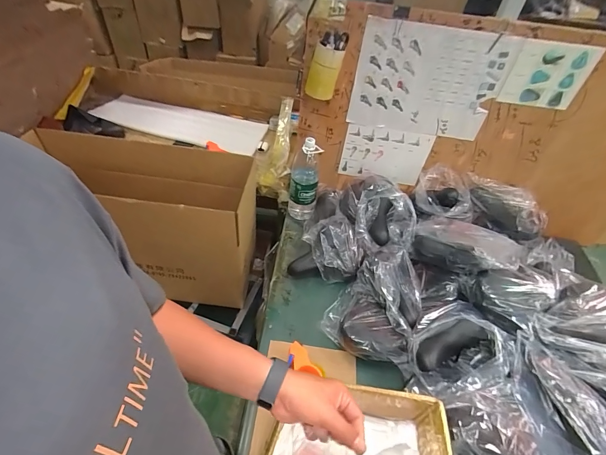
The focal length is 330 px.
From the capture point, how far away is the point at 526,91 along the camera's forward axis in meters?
0.946

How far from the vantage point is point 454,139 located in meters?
1.085

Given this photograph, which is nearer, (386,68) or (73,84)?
(386,68)

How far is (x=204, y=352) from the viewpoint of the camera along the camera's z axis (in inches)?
17.40

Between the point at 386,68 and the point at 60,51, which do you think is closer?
the point at 386,68

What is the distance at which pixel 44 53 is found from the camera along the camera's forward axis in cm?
134.4

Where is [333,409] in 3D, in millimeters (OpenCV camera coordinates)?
(38, 233, 414)

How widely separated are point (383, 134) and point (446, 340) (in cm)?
67.0

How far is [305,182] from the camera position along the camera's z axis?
122.1cm

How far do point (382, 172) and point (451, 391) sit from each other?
752 mm

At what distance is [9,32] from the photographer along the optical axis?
47.96 inches

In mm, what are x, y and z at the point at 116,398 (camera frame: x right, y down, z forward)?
(-121, 110, 205)

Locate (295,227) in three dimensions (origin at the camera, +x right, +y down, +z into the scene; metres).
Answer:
(-0.032, 0.003, 1.260)

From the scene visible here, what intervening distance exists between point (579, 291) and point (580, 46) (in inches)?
24.13

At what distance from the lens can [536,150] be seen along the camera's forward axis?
105.8cm

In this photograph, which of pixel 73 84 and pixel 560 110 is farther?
pixel 73 84

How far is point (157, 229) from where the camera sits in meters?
1.070

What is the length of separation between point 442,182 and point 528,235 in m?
0.317

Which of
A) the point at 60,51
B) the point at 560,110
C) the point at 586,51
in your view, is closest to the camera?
the point at 586,51

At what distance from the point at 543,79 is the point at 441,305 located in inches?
26.57

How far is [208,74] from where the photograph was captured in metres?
1.666

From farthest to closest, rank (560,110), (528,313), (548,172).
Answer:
1. (548,172)
2. (560,110)
3. (528,313)

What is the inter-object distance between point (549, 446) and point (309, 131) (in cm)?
100.3
